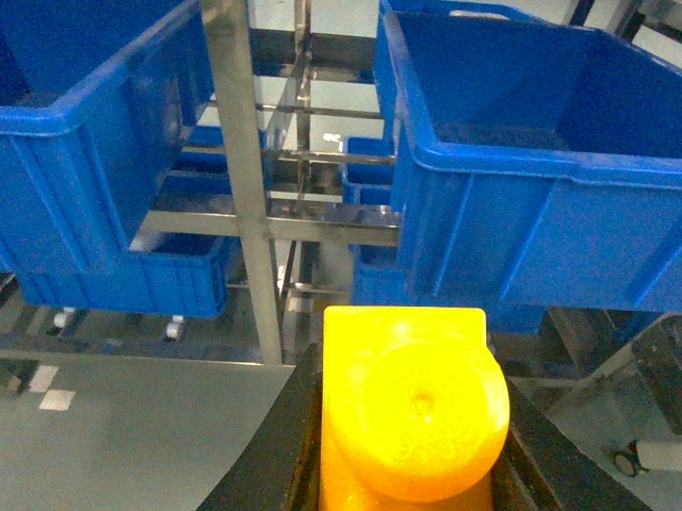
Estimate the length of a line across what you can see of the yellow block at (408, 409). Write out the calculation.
Actual size ≈ 3.1 cm
Endpoints: (322, 408), (510, 411)
Apparent size = √((510 - 322)² + (411 - 408)²) = 188 px
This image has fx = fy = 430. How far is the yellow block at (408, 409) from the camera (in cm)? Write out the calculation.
Distance = focal length · actual size / apparent size = 430 · 3.1 / 188 = 7.1 cm
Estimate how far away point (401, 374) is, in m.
0.068
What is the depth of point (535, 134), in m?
0.772
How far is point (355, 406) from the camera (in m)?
0.066
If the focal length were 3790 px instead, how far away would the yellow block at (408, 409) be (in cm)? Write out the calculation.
Distance = focal length · actual size / apparent size = 3790 · 3.1 / 188 = 62.5 cm
